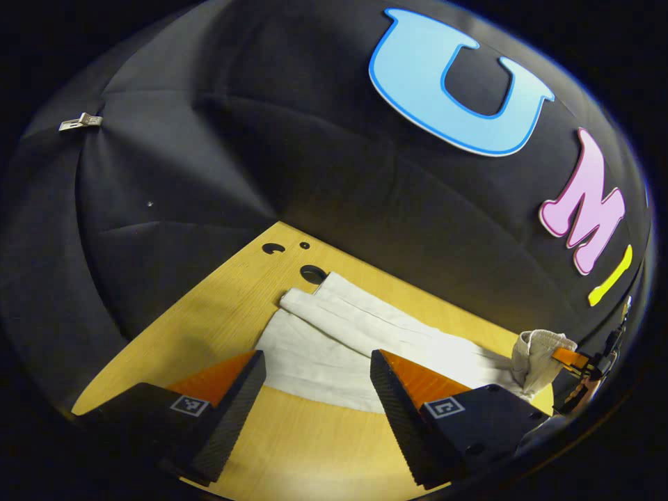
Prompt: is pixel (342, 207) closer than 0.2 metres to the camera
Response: nope

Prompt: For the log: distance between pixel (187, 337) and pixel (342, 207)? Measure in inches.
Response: 14.2 inches

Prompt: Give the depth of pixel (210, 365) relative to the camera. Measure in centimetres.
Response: 18.4 centimetres

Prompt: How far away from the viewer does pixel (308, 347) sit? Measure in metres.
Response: 0.258 metres

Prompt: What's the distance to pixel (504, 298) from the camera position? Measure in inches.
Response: 17.5 inches

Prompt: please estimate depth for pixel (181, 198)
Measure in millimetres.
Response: 387 millimetres

